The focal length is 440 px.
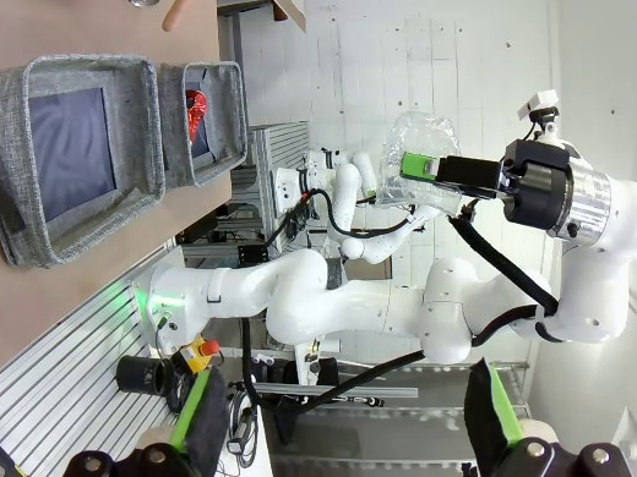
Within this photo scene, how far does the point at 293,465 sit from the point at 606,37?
4.005m

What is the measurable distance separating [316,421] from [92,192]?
12.007ft

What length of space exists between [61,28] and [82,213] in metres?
0.261

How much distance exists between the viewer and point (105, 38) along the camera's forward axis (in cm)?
58.5

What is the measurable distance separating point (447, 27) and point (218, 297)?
10.579 ft

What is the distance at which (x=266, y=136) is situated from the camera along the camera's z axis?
80.18 inches

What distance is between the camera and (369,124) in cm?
360.2

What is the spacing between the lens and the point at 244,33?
3.559m

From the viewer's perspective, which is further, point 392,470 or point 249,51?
point 249,51

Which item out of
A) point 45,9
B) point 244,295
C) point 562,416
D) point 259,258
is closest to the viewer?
point 45,9

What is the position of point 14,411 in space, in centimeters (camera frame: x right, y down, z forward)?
(-47.8, 26.3, 54.0)

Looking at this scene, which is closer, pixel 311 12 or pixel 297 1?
pixel 297 1

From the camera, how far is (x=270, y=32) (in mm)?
3520

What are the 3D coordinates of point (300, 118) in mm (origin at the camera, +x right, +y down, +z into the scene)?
(-150, -1026, 3689)

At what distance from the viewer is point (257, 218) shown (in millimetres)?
2911

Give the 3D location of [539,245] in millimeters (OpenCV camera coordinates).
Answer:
(1965, 41, 3628)

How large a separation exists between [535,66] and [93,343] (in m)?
3.675

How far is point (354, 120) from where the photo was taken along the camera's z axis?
3615 mm

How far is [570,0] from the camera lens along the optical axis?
2.695 m

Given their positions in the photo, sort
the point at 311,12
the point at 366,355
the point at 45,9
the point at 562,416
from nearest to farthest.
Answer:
the point at 45,9 < the point at 562,416 < the point at 311,12 < the point at 366,355

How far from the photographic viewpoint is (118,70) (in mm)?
581

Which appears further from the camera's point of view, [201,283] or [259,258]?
[259,258]

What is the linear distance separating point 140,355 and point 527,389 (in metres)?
4.107
